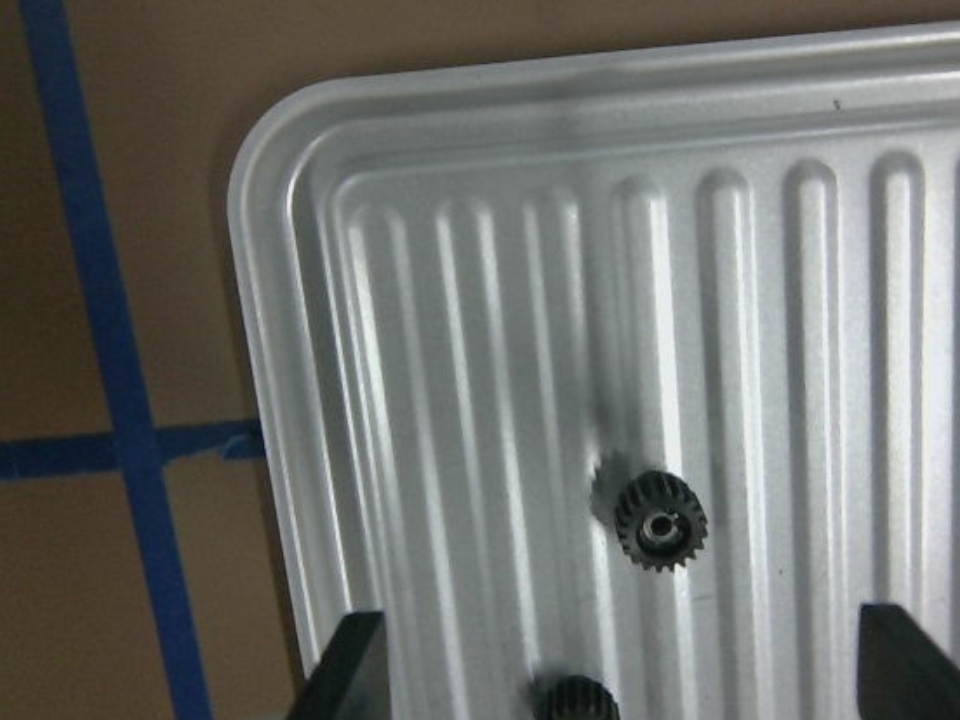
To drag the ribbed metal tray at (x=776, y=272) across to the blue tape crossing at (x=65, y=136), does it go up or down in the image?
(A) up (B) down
(A) up
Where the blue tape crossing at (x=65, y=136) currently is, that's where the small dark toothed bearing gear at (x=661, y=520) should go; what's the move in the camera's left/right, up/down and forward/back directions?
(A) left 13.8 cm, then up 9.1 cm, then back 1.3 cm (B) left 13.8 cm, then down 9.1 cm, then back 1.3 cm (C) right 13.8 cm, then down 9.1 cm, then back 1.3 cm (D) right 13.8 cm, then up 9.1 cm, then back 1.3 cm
(A) left 13.8 cm, then up 9.1 cm, then back 1.3 cm
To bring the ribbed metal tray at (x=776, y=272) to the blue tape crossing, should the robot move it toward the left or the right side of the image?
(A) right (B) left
(B) left
